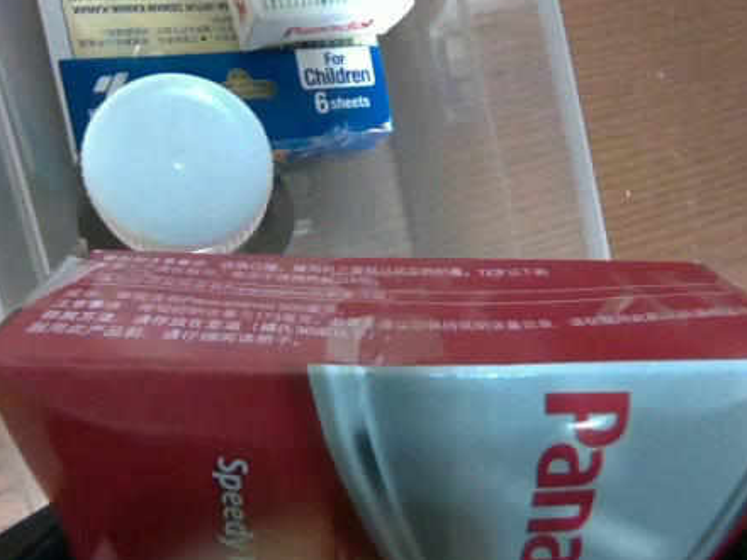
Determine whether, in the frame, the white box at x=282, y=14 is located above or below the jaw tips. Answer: above
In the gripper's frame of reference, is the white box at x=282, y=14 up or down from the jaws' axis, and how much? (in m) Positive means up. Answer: 0.075
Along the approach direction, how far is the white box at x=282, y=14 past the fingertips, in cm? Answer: 10.4
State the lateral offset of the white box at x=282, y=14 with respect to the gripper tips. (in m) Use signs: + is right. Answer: -0.027
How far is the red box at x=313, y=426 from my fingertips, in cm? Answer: 4.8
